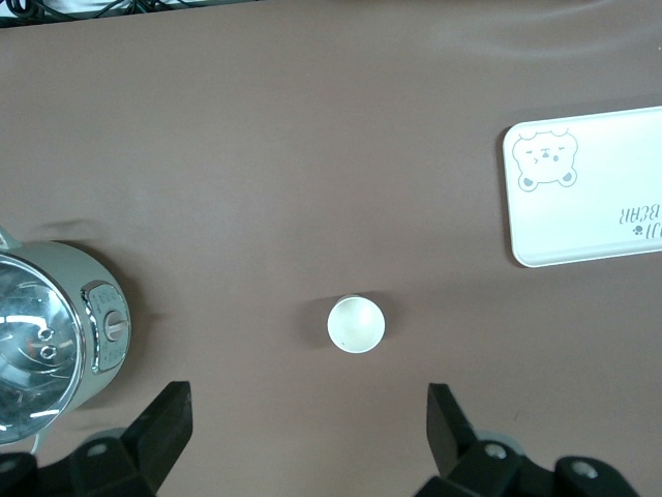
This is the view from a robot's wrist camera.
Query: In relation to the cup, is the bear tray located at (590, 207) right or left in the image?
Result: Right
Query: Relative to where the bear tray located at (590, 207) is in the frame, is the cup up or down?
Result: Down
Query: Is the 7.3 inches finger gap too small to fit the cup?
Result: No
